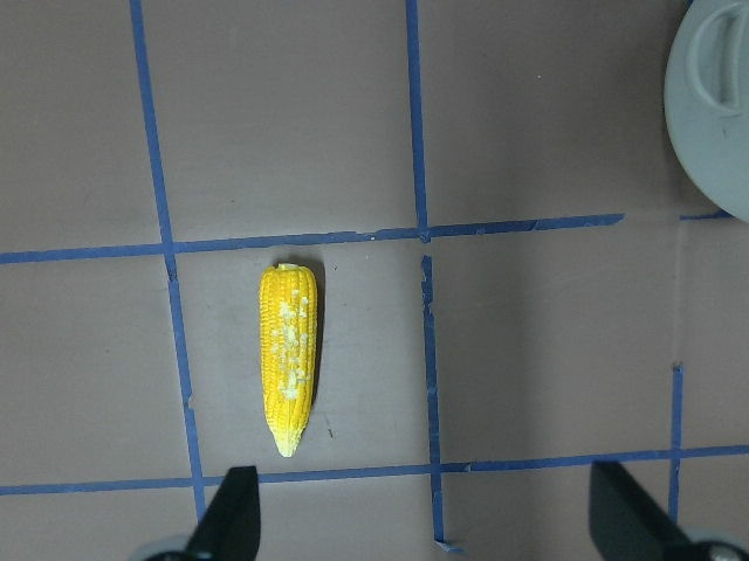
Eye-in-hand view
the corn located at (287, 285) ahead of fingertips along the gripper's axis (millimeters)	310
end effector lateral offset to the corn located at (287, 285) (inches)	3.6 to the left
